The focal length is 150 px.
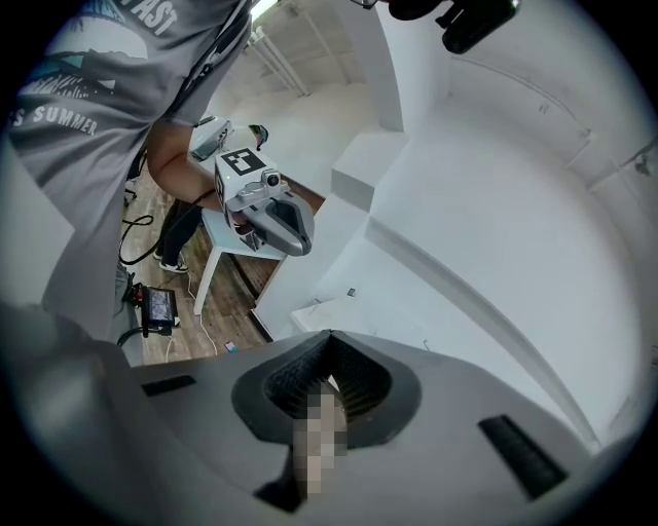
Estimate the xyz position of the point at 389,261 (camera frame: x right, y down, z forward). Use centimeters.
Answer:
(45.8, 0.7, 115.4)

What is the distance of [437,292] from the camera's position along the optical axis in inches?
39.43

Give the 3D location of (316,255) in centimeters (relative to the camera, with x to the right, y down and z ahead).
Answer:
(-10.7, -4.2, 121.4)

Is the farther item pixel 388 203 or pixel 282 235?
pixel 388 203

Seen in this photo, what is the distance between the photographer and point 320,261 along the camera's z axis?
1.193 metres

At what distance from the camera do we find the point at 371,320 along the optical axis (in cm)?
114.6

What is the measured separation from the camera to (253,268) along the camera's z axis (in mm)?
1821

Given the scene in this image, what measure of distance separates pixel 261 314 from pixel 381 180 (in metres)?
1.530

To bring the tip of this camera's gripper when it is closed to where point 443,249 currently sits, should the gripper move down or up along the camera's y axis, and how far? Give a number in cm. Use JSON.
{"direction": "up", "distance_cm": 12.6}

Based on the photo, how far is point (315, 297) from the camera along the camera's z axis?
124.5cm

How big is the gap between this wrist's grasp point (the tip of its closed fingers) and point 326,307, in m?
0.987

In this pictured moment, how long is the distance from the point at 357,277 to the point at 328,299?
305 mm

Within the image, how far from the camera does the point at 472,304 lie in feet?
2.909

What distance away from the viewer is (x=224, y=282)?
63.17 inches

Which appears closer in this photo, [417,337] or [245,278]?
[417,337]

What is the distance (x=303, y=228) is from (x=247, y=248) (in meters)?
1.095

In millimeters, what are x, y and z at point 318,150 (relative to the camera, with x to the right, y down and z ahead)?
(-122, -1162, 1436)

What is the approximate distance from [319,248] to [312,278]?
0.818ft

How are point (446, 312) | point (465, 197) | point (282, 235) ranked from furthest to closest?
1. point (446, 312)
2. point (465, 197)
3. point (282, 235)

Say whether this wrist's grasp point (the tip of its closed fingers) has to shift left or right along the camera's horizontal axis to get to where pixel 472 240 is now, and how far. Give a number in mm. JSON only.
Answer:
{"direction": "right", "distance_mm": 921}

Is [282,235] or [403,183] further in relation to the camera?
[403,183]

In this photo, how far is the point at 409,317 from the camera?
105.5 centimetres

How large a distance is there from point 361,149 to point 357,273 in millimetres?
954

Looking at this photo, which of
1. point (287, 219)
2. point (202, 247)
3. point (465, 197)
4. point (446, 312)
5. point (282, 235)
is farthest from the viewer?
point (202, 247)

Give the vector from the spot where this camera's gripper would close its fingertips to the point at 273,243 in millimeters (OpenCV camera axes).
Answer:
(-65, -74, 86)

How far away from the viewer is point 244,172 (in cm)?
18.7

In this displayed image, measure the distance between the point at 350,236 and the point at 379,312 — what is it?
625 mm
